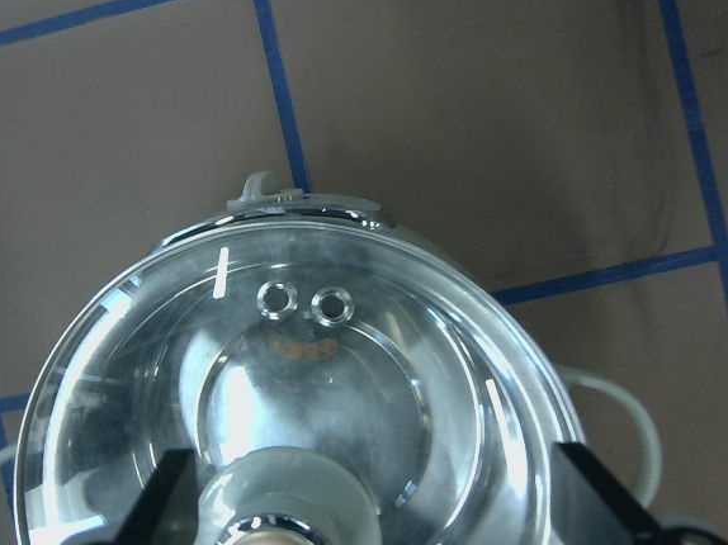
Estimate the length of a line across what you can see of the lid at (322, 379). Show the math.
Physical size ≈ 21.8 cm
Opposite edges: (38, 379), (557, 379)
Apparent size = 557 - 38 = 519 px
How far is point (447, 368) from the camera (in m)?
0.284
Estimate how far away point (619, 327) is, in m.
0.365
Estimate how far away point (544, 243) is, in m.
0.366
